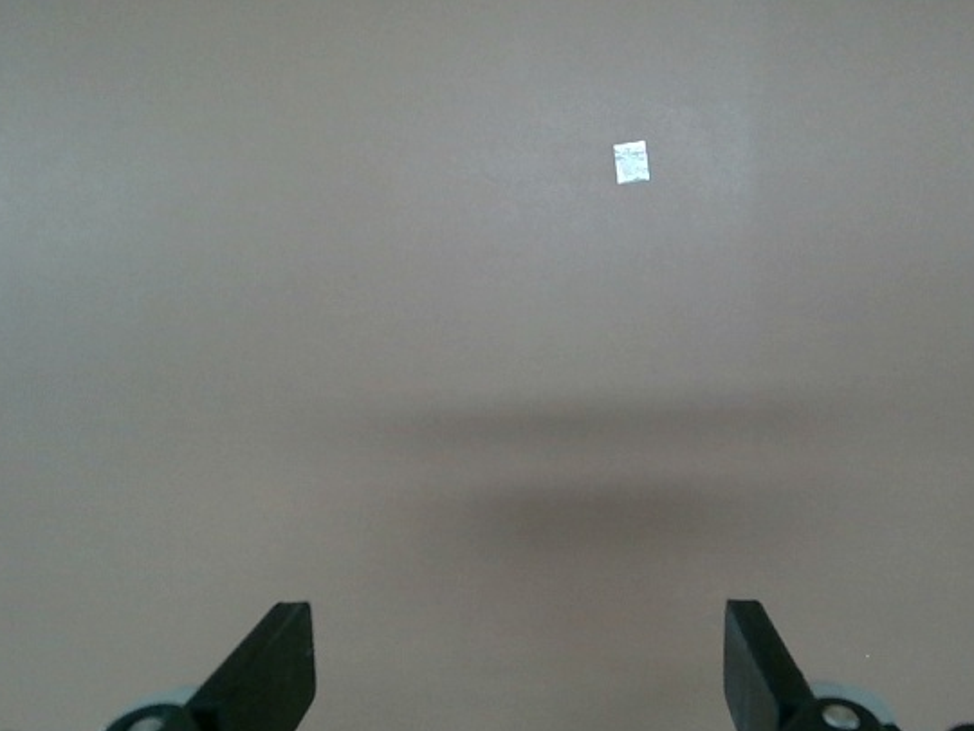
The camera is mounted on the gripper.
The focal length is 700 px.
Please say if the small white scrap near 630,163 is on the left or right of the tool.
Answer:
right
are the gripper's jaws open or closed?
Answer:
the jaws are open, with a wide gap between them.
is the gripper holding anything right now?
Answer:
no, there's nothing between its fingers.
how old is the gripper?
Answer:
can't tell from the photo
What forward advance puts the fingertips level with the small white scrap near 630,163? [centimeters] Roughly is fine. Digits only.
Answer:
38
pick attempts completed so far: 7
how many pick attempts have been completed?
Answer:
7 pick attempts
